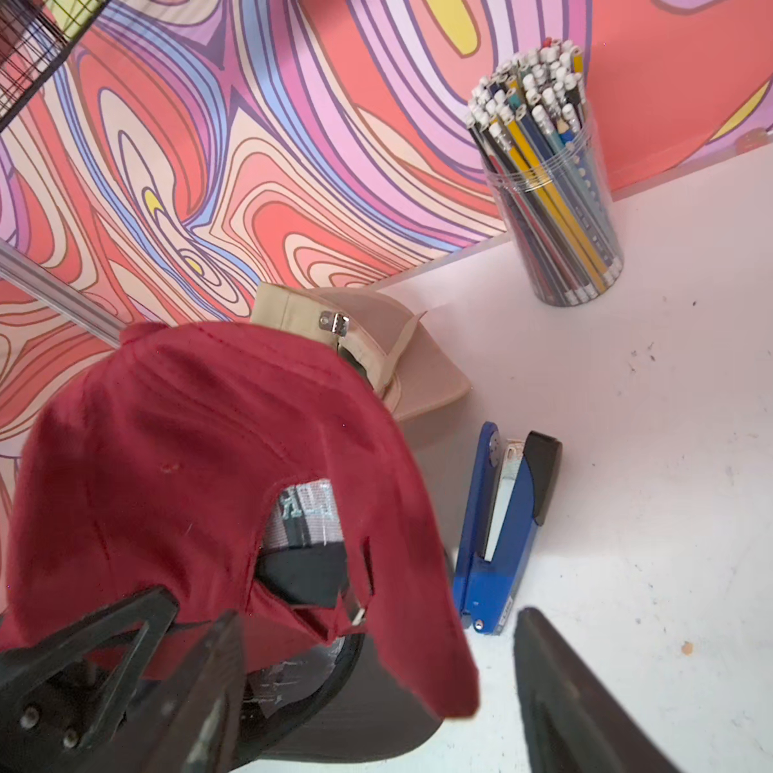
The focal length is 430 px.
Prompt: Planning a pinch grasp: is the blue stapler narrower than the 10 cm finger gap? (yes/no)
Response: yes

Prompt: How far from the camera would you say the blue stapler is?
Response: about 35.3 cm

